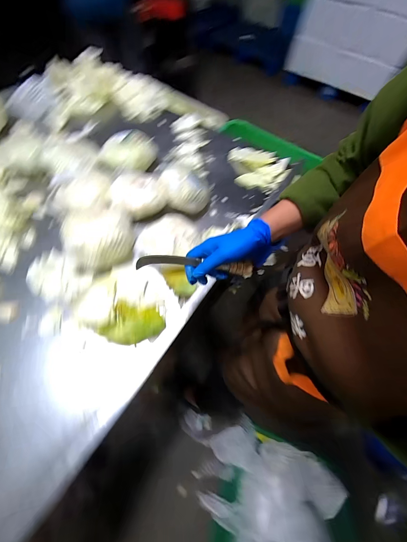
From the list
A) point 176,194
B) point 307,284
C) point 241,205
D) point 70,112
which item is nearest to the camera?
point 307,284

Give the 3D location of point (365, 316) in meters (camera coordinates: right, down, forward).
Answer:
(0.168, 0.046, 0.264)

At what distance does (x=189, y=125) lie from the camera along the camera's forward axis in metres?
0.92

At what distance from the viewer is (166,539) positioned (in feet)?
2.95

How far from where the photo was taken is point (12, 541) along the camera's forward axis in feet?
1.21

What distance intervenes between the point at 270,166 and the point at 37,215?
0.76 m

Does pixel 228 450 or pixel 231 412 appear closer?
pixel 228 450

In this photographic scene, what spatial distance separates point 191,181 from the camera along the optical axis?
67.0cm

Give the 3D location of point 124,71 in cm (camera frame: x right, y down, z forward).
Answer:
(-33.8, -85.3, 99.5)

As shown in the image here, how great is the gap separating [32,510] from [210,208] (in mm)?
743

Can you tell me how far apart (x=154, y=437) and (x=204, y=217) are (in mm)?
989

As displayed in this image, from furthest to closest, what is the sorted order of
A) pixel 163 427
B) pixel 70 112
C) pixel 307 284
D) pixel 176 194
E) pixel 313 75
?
pixel 313 75 > pixel 163 427 > pixel 70 112 > pixel 176 194 > pixel 307 284

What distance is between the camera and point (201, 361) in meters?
1.23

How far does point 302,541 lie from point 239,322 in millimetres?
762

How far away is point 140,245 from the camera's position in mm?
616

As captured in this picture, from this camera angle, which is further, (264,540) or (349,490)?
(349,490)

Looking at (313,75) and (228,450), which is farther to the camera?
(313,75)

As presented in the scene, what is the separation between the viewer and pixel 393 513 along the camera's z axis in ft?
3.55

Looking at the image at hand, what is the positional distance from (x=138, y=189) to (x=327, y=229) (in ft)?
1.73

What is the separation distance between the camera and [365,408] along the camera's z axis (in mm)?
223

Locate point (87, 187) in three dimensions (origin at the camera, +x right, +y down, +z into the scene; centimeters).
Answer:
(-33.6, -24.6, 68.7)

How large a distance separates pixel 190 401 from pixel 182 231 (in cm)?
91.8

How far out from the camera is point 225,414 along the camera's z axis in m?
1.17
